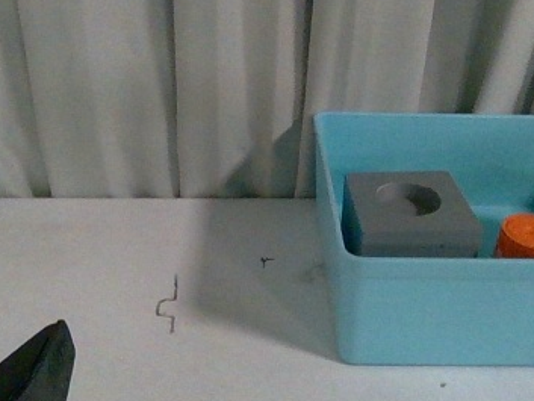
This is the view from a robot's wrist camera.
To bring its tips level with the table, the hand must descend 0.27 m.
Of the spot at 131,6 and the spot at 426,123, the spot at 426,123 is lower.
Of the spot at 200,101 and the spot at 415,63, the spot at 200,101 is lower.
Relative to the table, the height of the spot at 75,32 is 0.18 m.
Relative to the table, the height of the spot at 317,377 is 0.00 m.
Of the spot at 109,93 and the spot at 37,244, the spot at 109,93 is higher.
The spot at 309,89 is 0.13 m above the table.
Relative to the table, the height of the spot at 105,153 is 0.05 m.
